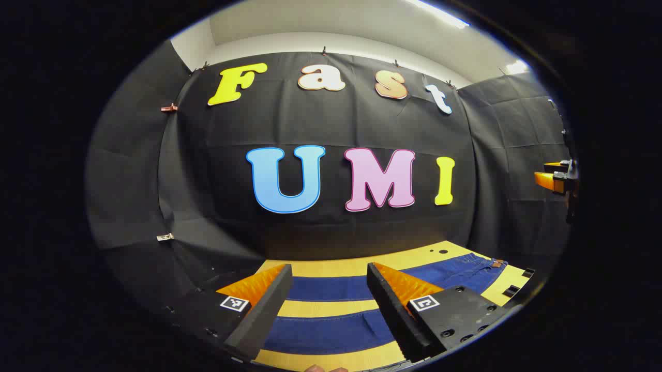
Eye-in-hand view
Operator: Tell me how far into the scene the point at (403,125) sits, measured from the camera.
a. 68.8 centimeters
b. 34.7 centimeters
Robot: a
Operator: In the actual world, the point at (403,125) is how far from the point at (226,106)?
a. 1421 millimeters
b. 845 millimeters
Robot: b
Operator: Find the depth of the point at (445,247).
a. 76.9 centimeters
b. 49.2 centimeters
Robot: a
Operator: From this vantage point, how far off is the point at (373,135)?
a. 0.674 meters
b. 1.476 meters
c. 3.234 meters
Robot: a
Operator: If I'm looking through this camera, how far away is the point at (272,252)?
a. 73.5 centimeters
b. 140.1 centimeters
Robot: a
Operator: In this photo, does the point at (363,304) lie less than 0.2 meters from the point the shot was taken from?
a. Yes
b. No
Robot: b
